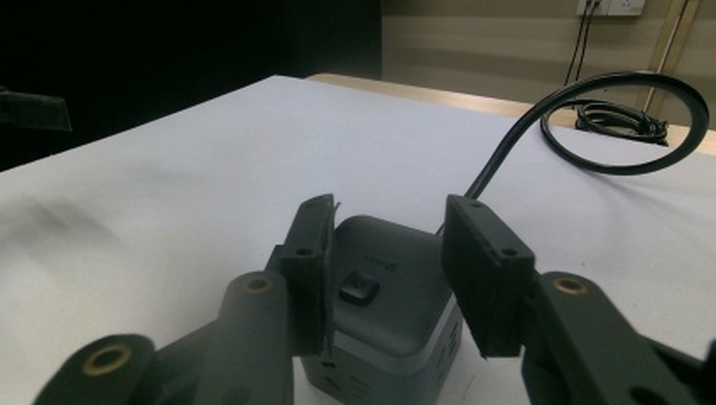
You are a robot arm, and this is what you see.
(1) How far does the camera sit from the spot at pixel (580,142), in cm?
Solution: Looks like 32.0 cm.
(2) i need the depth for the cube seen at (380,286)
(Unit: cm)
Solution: Close to 13.6 cm.
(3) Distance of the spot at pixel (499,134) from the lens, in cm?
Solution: Around 35.0 cm.
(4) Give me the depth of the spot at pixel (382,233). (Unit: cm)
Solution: Maybe 16.0 cm.
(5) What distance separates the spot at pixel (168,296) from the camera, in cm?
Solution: About 22.2 cm from the camera.
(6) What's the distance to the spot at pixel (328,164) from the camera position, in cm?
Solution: It's about 33.8 cm away.
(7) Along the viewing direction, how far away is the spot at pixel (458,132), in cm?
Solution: Somewhere near 36.2 cm.
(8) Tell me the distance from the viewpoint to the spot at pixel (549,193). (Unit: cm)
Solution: Its depth is about 26.5 cm.
